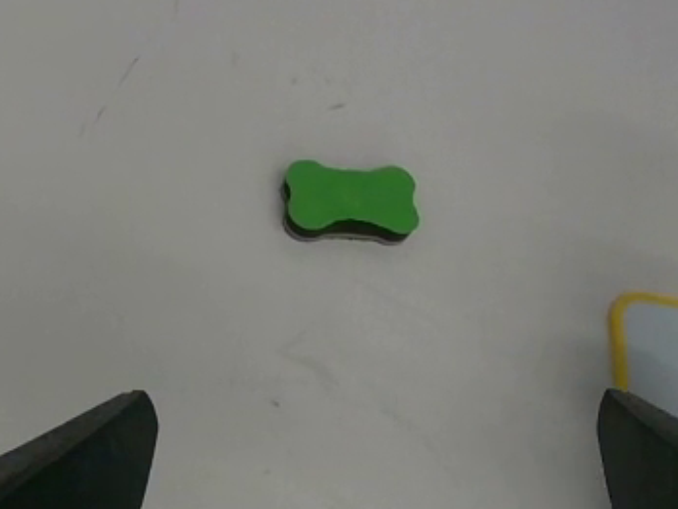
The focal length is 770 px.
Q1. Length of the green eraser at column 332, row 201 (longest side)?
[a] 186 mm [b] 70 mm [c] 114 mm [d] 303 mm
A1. b

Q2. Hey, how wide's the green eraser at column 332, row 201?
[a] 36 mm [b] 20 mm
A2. a

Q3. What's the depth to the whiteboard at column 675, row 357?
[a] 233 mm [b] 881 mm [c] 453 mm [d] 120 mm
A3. c

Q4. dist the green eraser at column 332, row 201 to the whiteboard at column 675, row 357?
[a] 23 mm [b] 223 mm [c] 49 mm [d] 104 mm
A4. b

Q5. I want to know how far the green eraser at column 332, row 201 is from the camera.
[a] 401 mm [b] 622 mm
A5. a

